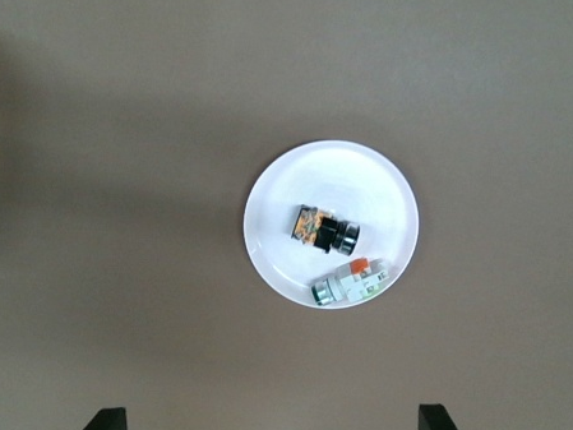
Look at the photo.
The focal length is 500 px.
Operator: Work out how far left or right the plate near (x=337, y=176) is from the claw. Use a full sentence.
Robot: Centering the tool tip on the plate near (x=337, y=176) calls for a sideways translation of 4.8 cm to the right.
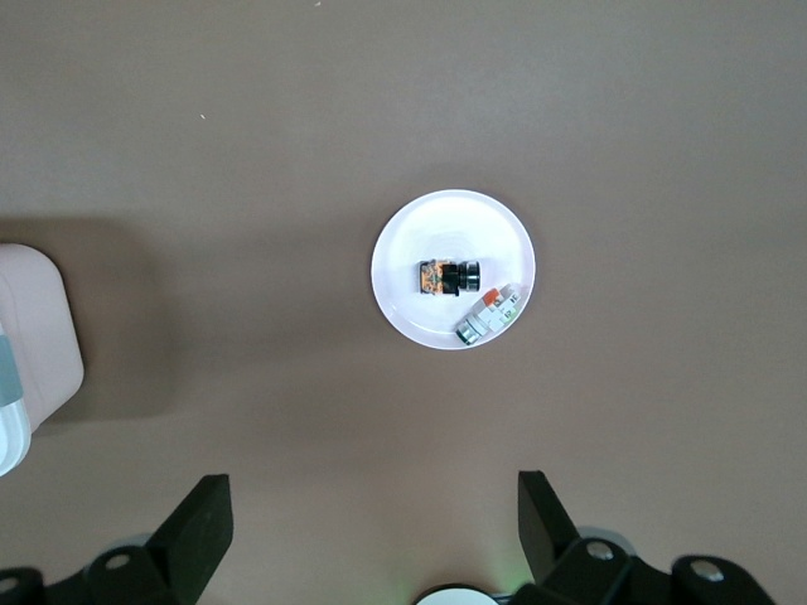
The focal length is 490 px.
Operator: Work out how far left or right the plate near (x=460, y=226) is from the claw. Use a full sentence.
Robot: Centering the tool tip on the plate near (x=460, y=226) calls for a sideways translation of 7.5 cm to the right.
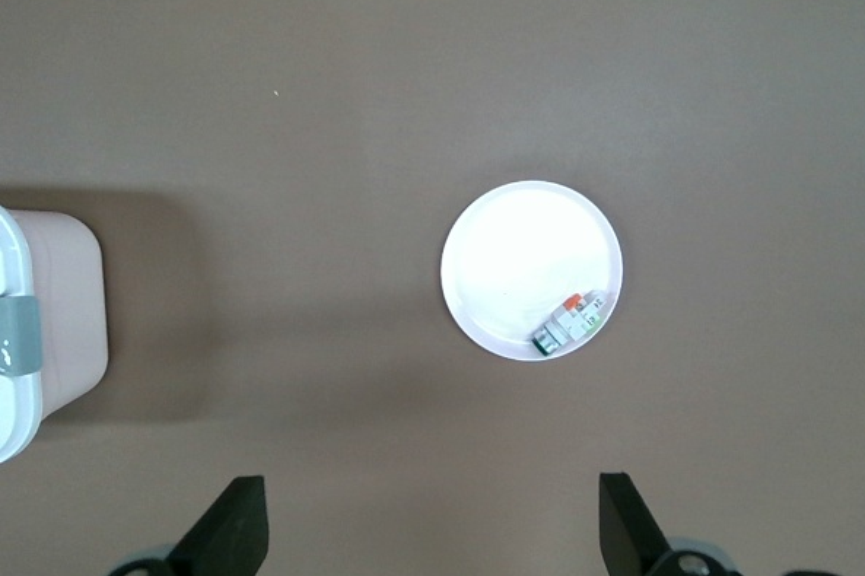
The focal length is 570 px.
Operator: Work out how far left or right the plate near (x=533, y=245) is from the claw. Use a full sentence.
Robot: Centering the tool tip on the plate near (x=533, y=245) calls for a sideways translation of 7.9 cm to the right.
